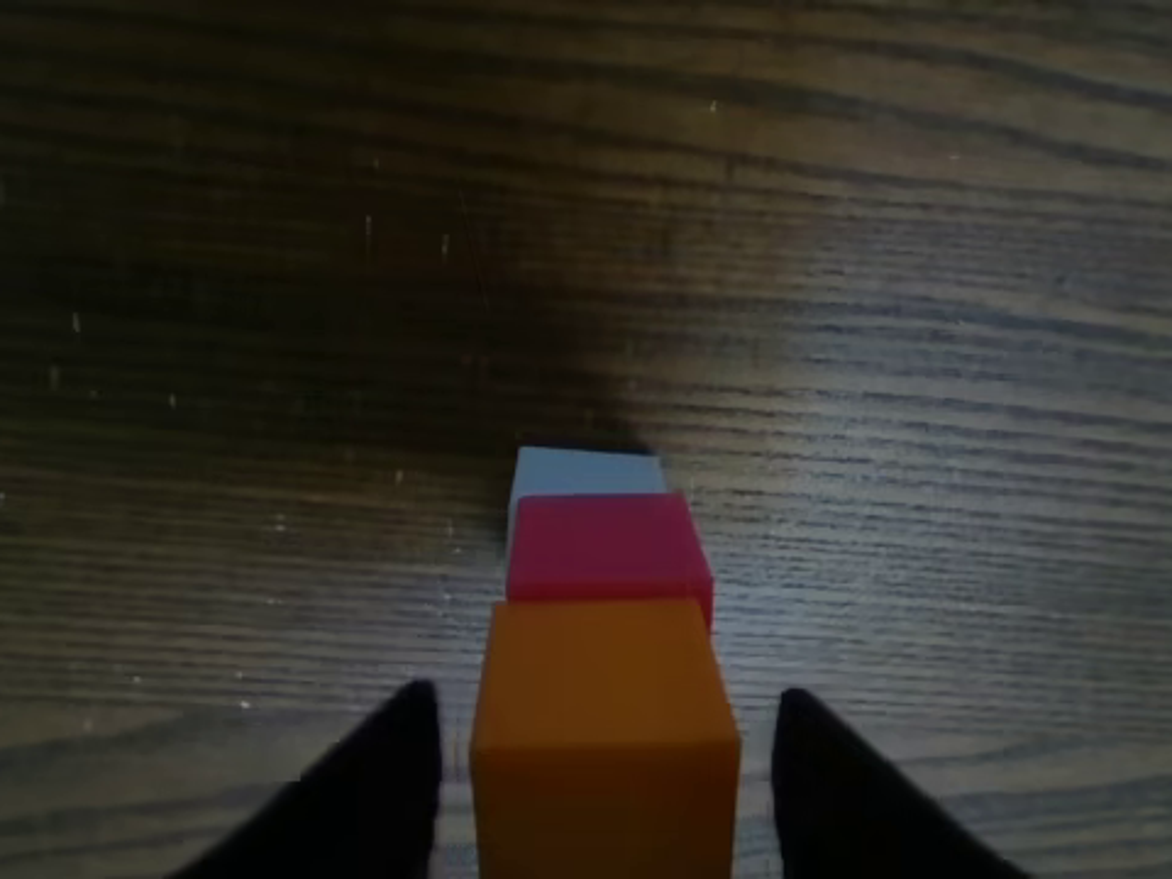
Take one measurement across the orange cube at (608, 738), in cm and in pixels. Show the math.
True span ~ 2.6 cm
Edges: (472, 738), (738, 738)
Span in pixels = 738 - 472 = 266 px
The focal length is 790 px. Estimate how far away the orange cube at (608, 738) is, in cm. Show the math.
Depth = focal length * true span / span in pixels = 790 * 2.6 / 266 = 7.7 cm
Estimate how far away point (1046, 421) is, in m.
0.148
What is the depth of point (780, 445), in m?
0.148
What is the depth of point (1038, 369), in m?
0.145
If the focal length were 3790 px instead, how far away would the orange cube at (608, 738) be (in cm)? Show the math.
Depth = focal length * true span / span in pixels = 3790 * 2.6 / 266 = 37.0 cm
